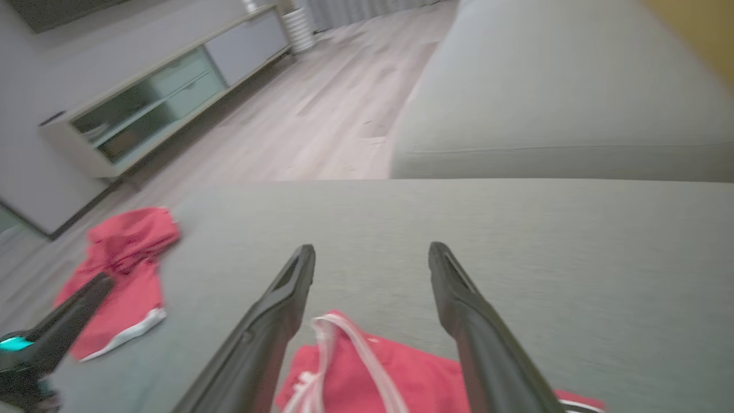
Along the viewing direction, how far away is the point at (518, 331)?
22.3 cm.
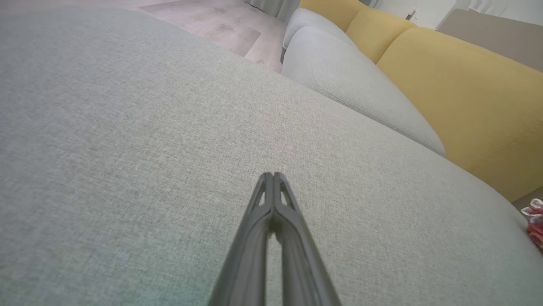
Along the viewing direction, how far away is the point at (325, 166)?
21.6 cm.
